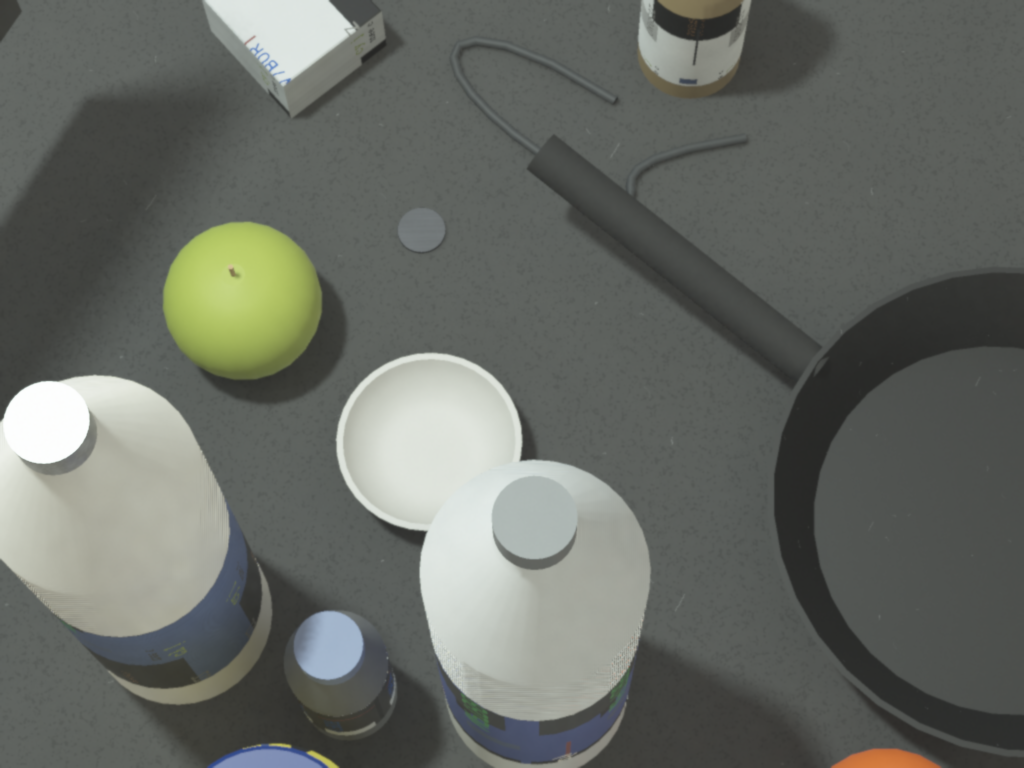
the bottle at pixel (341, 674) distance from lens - 37.7 inches
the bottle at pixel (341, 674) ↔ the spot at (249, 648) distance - 4.0 inches
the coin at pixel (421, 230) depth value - 44.8 inches
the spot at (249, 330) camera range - 41.6 inches
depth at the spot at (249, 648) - 41.1 inches
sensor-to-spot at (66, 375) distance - 44.0 inches
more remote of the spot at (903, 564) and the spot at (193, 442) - the spot at (903, 564)
